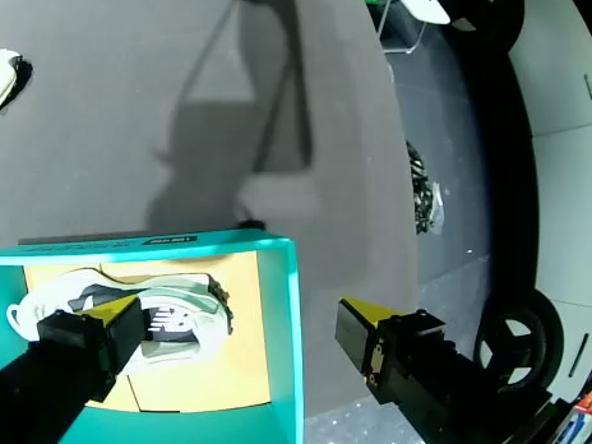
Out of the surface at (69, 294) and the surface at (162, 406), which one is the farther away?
Given the surface at (69, 294) and the surface at (162, 406), the farther one from the lens is the surface at (162, 406).
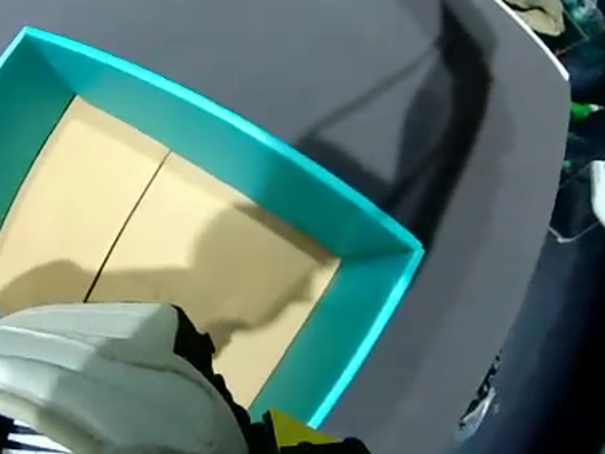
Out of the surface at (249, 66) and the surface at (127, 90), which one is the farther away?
Given the surface at (249, 66) and the surface at (127, 90), the farther one from the lens is the surface at (249, 66).
